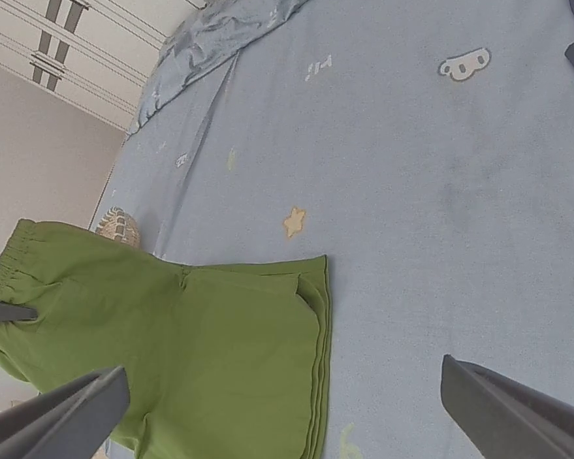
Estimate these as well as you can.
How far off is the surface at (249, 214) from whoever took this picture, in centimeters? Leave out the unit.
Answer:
45.0
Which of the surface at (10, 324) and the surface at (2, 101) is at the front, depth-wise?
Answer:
surface at (10, 324)
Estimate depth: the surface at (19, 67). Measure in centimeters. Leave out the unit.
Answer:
181.4
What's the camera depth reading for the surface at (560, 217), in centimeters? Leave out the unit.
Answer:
18.5
